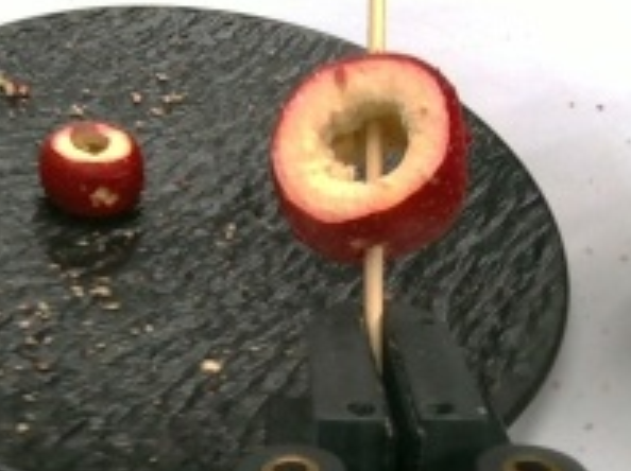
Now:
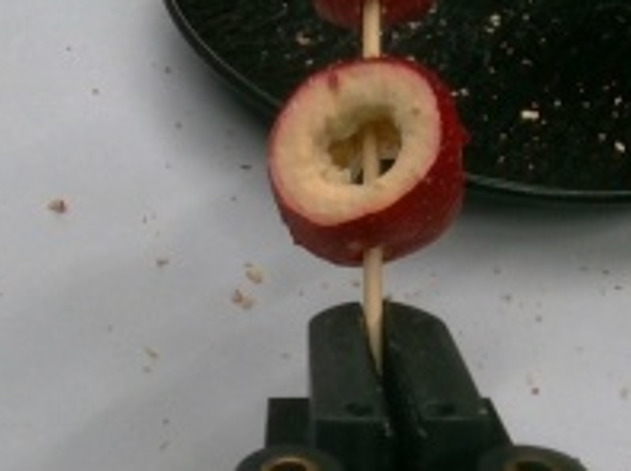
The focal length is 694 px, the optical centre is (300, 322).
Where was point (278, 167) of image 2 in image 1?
moved
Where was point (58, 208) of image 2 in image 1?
out of view
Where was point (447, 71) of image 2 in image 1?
[143, 299]
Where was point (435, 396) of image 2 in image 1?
on the gripper
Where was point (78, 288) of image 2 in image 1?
out of view
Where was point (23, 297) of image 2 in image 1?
out of view
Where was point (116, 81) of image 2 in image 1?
out of view
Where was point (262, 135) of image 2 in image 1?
out of view
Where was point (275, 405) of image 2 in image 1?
on the gripper
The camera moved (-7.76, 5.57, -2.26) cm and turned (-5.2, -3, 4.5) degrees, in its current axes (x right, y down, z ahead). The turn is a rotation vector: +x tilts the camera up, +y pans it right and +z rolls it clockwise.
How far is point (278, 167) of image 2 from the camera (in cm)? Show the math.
In image 1: it moved, so can't triangulate
Estimated depth ≈ 9.6 cm
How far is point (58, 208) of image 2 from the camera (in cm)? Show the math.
In image 1: out of view, so can't triangulate
Estimated depth ≈ 17.5 cm
